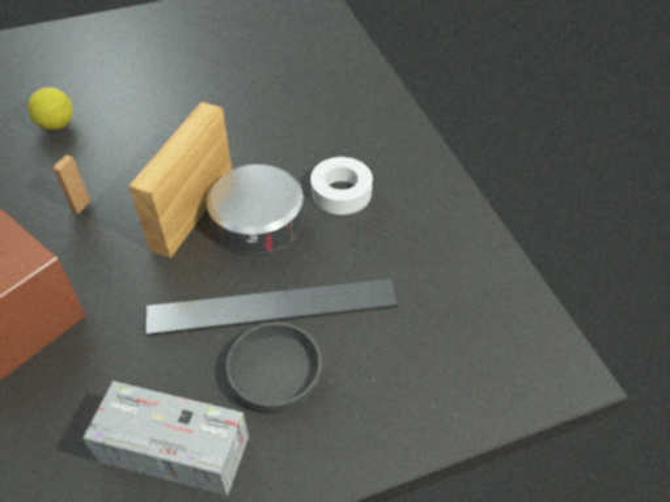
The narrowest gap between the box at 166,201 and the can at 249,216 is 0.008 m.
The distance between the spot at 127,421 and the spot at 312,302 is 0.175 m.
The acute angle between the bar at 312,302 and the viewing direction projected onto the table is 82°.
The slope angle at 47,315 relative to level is 90°.
